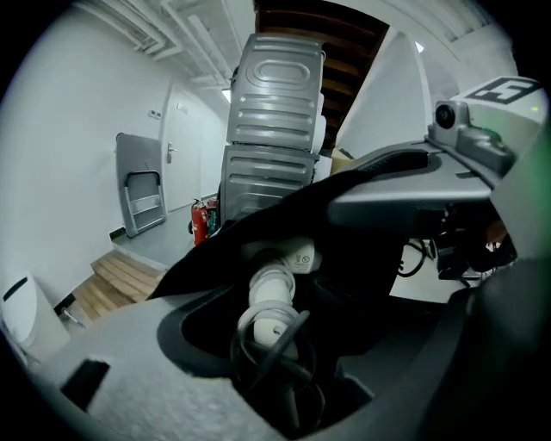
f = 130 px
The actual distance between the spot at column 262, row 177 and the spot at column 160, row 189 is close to one thousand six hundred fifty-four millimetres.
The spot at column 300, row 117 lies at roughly five hundred eighty-one millimetres from the camera.
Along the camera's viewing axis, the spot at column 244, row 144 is six hundred forty-eight millimetres out.
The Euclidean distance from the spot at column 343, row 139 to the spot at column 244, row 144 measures two thousand twenty-one millimetres.
